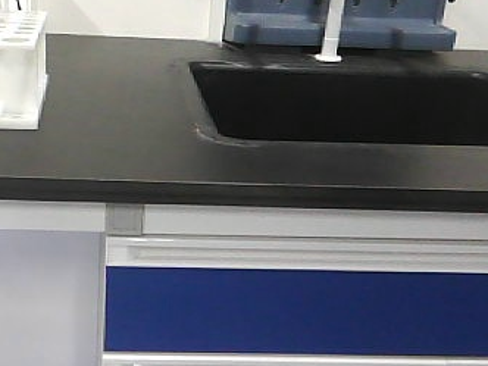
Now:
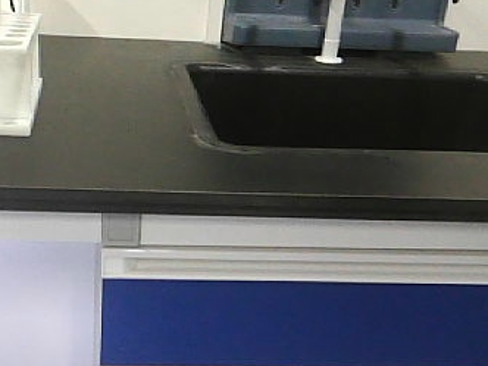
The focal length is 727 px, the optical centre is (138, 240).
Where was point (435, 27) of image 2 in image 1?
[433, 26]
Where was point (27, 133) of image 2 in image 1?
[34, 126]
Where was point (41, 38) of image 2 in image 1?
[48, 37]
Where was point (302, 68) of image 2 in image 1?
[302, 66]
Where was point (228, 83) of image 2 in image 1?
[229, 80]
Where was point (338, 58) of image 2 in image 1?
[338, 56]
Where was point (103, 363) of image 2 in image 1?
[107, 349]
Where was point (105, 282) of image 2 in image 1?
[108, 270]
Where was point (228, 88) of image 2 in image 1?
[229, 85]
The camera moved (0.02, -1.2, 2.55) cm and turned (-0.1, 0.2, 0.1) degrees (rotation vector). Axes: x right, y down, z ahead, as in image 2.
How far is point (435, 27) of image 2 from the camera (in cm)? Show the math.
Match in image 1: (433, 26)
Lens distortion: small
Corrected for the turn = (433, 26) rotated by (0.1, -0.2, -0.1) degrees = (430, 24)
Disparity in x = 430 - 435 = -5 px, too small to triangulate
Depth by eye: about 130.1 cm
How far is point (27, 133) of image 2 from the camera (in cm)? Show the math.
Match in image 1: (34, 126)
Lens distortion: small
Corrected for the turn = (34, 126) rotated by (0.1, -0.2, -0.1) degrees = (31, 125)
Disparity in y = 125 - 133 = -8 px, too small to triangulate
Depth by eye: about 80.5 cm
